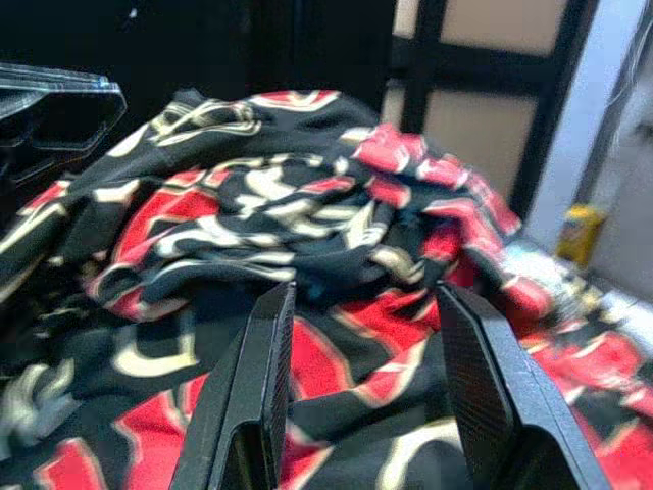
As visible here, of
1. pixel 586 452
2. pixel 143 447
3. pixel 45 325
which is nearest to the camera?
pixel 586 452

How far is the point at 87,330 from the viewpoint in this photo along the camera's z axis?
162 mm

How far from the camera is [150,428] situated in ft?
0.407

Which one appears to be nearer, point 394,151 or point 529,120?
point 394,151

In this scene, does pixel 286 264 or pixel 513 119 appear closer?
pixel 286 264

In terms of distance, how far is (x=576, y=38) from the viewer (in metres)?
0.885

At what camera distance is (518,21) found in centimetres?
82.0

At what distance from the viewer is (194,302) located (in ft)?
0.509

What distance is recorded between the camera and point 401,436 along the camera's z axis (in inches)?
4.59

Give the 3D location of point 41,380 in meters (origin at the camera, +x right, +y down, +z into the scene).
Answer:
(-0.104, 0.051, 0.151)

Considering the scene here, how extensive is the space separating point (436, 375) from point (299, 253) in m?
0.067

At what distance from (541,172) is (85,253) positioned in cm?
101.6

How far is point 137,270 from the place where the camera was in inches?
6.21

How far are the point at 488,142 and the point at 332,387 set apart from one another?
86.0 cm

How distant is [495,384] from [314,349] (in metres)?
0.081

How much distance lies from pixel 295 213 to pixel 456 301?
9.0 cm

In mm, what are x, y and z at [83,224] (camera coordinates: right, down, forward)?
(-95, -6, 163)

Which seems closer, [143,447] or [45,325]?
[143,447]

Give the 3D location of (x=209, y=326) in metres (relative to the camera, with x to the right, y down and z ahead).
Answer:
(-0.044, 0.032, 0.156)

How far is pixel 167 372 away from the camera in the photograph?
14.7 centimetres

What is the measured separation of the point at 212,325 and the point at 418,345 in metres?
0.076

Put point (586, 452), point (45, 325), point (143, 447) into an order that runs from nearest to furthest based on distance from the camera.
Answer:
point (586, 452) < point (143, 447) < point (45, 325)

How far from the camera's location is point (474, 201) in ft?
0.575
